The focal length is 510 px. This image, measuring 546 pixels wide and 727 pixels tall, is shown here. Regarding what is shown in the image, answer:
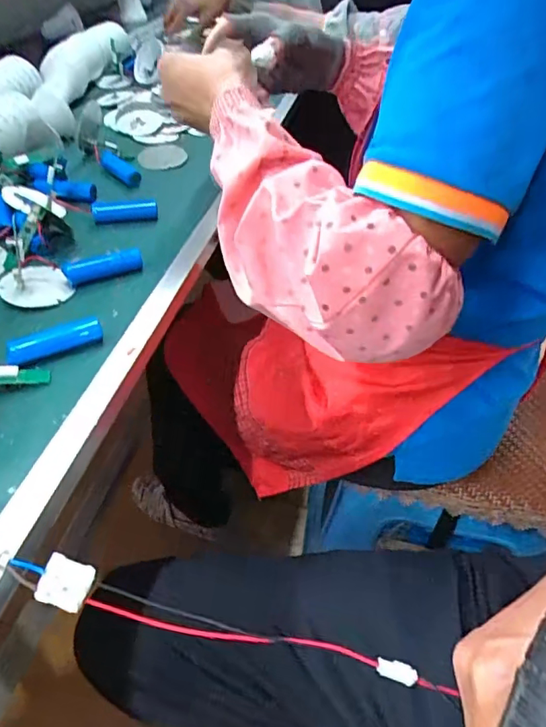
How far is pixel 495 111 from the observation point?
29.7cm

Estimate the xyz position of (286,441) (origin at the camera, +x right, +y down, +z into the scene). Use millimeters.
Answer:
(15, 90, 590)

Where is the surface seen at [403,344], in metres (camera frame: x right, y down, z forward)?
(0.087, -0.013, 0.341)

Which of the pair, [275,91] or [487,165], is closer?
[487,165]

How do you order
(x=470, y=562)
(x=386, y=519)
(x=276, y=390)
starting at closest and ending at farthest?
(x=470, y=562)
(x=276, y=390)
(x=386, y=519)

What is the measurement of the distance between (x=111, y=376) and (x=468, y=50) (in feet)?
1.030

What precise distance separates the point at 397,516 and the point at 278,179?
0.460m

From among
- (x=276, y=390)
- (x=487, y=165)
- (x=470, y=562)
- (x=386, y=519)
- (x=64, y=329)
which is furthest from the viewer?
(x=386, y=519)

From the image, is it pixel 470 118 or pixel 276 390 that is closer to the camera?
pixel 470 118

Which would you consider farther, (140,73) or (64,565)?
(140,73)

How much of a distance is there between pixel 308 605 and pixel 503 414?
279 mm

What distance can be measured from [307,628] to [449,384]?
0.250 meters

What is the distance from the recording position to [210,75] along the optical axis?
44.1 centimetres

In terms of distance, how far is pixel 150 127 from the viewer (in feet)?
2.351

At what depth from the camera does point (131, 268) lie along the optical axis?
0.472m

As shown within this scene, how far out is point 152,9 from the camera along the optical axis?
4.131ft

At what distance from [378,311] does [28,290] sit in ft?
1.018

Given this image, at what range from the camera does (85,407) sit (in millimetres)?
357

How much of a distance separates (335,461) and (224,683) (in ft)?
0.806

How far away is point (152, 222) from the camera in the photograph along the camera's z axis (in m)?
0.547

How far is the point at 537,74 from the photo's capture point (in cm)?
30.2

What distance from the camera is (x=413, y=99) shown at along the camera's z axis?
0.302 m

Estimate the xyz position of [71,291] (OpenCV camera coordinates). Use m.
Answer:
(-0.178, -0.064, 0.452)
